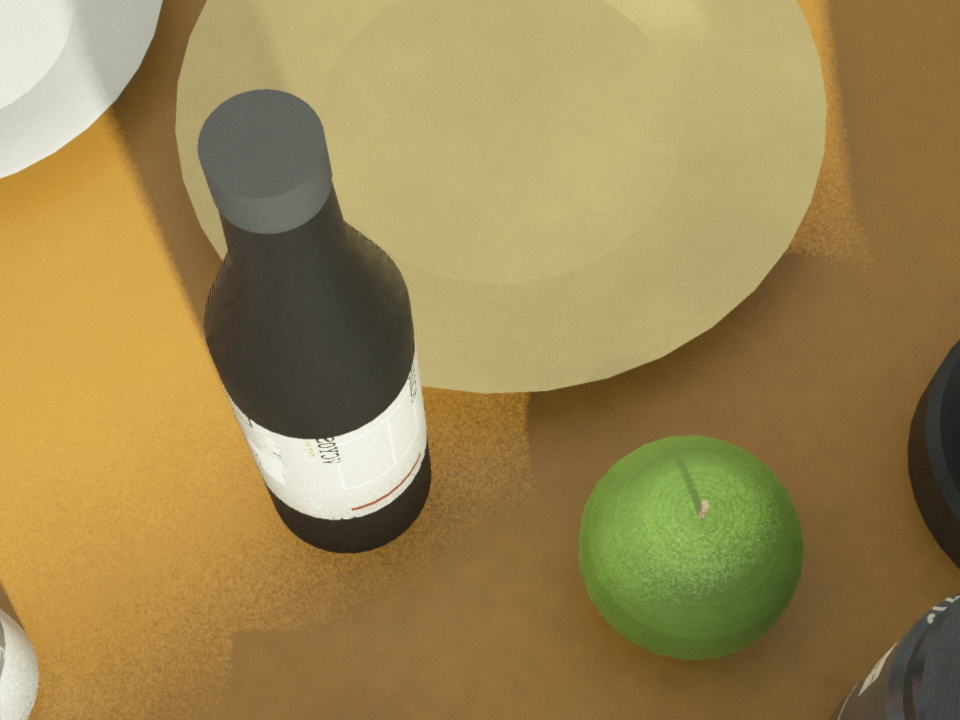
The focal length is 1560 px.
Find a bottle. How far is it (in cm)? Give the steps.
Pixel: (311, 332)
Edge pixels: (213, 360), (404, 281)
Apparent span = sqrt((404 - 213)**2 + (360 - 281)**2) = 207 px
Actual span ~ 5.8 cm
Depth = focal length * actual span / apparent span = 1560 * 5.8 / 207 = 43.7 cm
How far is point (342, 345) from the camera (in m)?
0.425
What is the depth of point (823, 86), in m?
0.615
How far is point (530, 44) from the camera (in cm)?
64.9
